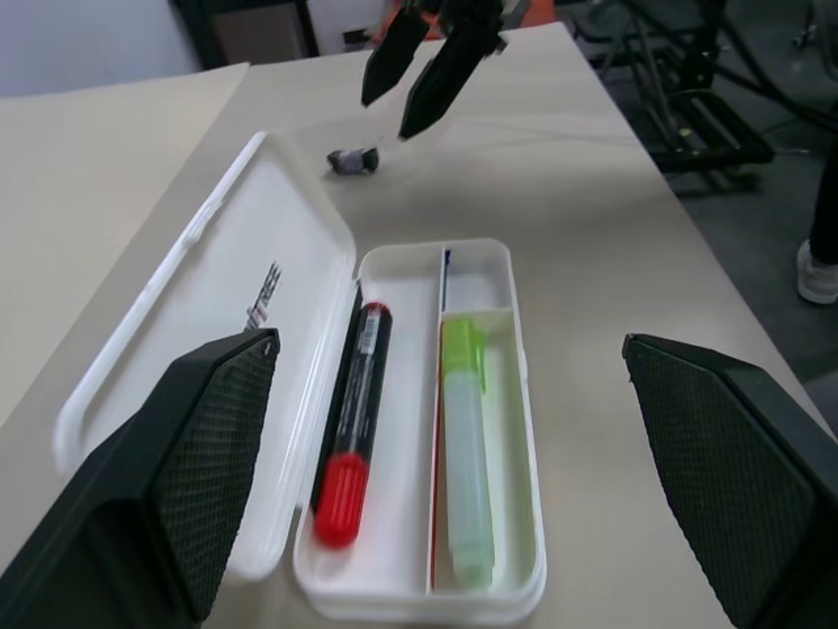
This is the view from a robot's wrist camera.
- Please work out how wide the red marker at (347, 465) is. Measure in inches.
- Roughly 0.6 in.
